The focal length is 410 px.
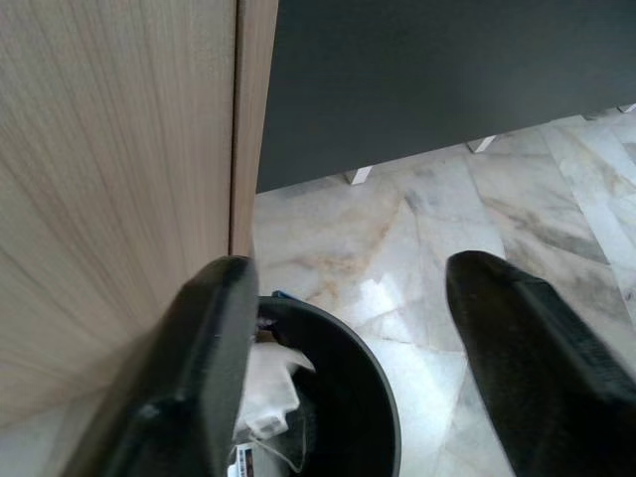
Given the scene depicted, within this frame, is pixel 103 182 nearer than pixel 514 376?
No

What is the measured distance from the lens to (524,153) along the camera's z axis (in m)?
1.067

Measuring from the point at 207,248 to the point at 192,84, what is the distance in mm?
157

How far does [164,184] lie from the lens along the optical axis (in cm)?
21.5

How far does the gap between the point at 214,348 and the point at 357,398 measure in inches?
17.57

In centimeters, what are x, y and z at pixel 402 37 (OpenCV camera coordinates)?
(8.1, -20.5, 40.6)

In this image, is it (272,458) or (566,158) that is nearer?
(272,458)

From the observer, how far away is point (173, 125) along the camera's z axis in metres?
0.183

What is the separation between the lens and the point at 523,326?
68 mm

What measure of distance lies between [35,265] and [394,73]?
0.388 meters

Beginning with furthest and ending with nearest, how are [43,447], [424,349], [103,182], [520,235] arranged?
[520,235] > [424,349] > [43,447] > [103,182]

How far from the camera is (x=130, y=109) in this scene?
164 millimetres

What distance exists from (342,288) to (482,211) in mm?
407

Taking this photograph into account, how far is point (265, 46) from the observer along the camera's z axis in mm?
169

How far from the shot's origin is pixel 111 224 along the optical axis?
0.223m

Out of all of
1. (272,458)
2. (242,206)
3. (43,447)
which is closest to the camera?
(242,206)

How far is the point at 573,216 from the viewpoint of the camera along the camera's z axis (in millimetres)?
996

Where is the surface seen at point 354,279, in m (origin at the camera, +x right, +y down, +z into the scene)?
(0.060, 0.083, 0.791)

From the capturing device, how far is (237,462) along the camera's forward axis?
38.0 cm

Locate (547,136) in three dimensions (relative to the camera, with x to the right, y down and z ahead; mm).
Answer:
(630, -285, 1124)

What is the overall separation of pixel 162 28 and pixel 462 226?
2.794 feet

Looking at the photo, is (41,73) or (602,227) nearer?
(41,73)

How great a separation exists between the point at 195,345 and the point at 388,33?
0.404m
